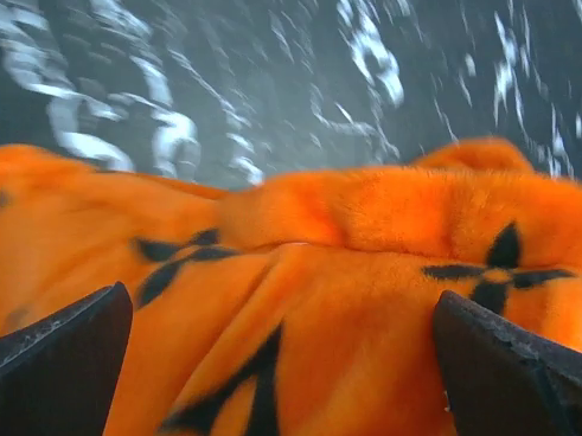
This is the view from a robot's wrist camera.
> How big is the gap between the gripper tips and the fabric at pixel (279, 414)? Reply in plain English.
The gap between the jaw tips and the fabric at pixel (279, 414) is about 34 mm.
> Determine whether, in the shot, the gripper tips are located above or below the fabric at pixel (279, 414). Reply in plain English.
The gripper tips appear above the fabric at pixel (279, 414) in the shot.
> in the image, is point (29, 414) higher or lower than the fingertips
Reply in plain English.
In the image, point (29, 414) appears lower than the fingertips.
